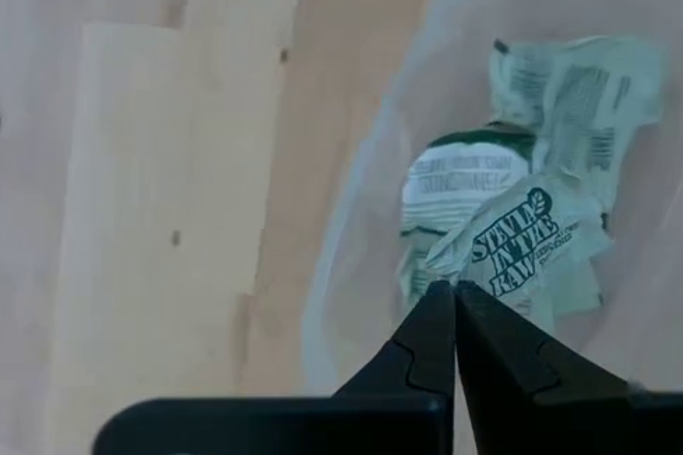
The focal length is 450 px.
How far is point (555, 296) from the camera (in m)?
0.14
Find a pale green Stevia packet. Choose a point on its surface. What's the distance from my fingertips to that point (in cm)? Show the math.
Where the fingertips would meet: pixel (449, 295), depth ≈ 11.0 cm
Pale green Stevia packet: pixel (532, 235), depth ≈ 13.8 cm
Ahead = object depth - fingertip depth = 13.8 - 11.0 = 2.8 cm
Right of the fingertips ≈ 2.8 cm
Down from the fingertips ≈ -1.3 cm
Straight-line distance = √(ahead² + right² + down²) = √(2.8² + 2.8² + (-1.3)²) = 4.2 cm
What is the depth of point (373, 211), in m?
0.16
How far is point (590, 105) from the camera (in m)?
0.14
